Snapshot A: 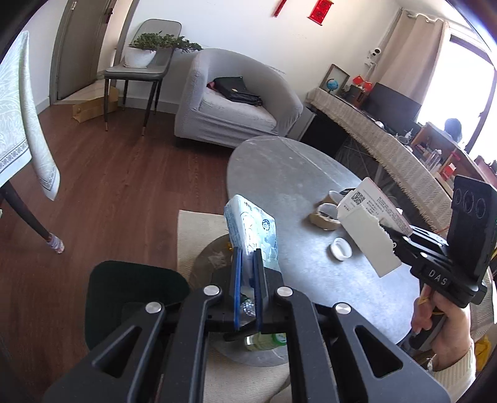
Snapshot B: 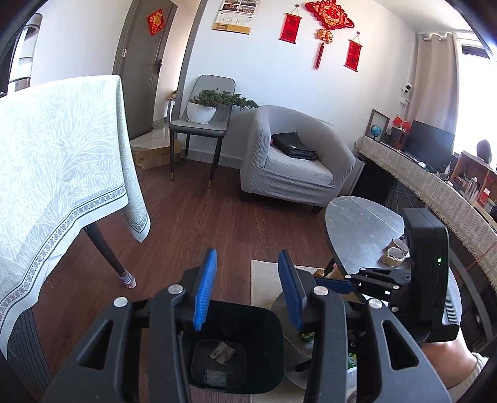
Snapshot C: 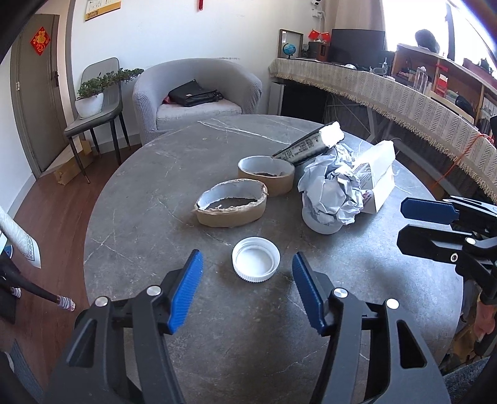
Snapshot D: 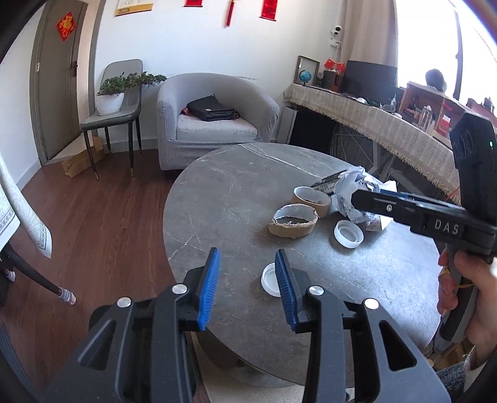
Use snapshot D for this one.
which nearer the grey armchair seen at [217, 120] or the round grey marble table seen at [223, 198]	The round grey marble table.
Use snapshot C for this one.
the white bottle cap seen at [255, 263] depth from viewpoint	5 inches.
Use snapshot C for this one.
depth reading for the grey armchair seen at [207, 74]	43 inches.
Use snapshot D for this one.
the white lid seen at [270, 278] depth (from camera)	6 inches.
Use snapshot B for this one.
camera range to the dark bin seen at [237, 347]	21 inches.
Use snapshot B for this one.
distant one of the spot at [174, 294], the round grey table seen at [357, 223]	The round grey table seen at [357, 223].
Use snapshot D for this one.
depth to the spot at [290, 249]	8 inches.
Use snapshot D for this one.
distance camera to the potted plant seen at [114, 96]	33 inches.
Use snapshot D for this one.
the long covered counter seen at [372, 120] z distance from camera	32 inches.
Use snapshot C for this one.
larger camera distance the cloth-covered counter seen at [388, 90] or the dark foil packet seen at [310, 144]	The cloth-covered counter.
